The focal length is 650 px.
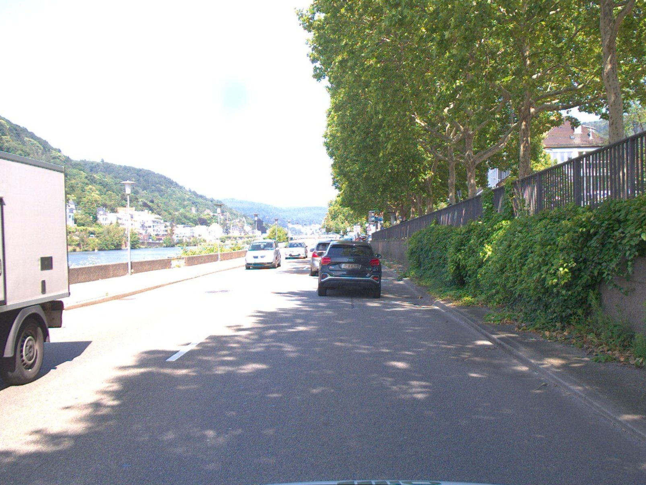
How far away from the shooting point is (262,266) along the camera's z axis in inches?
1498

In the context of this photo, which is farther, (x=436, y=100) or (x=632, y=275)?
(x=436, y=100)

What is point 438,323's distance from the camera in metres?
12.4

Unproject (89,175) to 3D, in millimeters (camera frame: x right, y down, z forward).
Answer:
(-3228, -890, 9199)

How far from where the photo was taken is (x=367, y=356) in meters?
8.89

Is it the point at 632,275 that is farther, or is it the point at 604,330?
the point at 604,330

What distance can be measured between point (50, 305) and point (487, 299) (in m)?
8.99

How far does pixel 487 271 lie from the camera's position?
1374cm

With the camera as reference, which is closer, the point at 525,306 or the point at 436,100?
the point at 525,306

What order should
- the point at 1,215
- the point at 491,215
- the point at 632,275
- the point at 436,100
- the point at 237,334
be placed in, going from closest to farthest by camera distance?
the point at 1,215, the point at 632,275, the point at 237,334, the point at 491,215, the point at 436,100

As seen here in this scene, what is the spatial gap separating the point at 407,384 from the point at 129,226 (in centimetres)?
2449

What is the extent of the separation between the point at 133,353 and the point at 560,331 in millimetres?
6091

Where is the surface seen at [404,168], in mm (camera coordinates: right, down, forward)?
(5884, -5087, 46576)

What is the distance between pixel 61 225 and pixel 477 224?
1063 centimetres

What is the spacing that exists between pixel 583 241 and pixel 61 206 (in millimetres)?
6690

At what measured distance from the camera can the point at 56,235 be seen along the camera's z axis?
8.03m

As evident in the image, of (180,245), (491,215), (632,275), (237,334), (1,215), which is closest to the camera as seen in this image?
(1,215)

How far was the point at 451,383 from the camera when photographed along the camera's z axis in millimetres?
7050

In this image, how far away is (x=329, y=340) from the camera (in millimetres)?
10226

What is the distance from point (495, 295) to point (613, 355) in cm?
577

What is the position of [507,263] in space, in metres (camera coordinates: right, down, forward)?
(3.42, 0.38, 11.97)

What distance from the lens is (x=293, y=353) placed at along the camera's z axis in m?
9.13

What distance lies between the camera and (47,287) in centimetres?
776
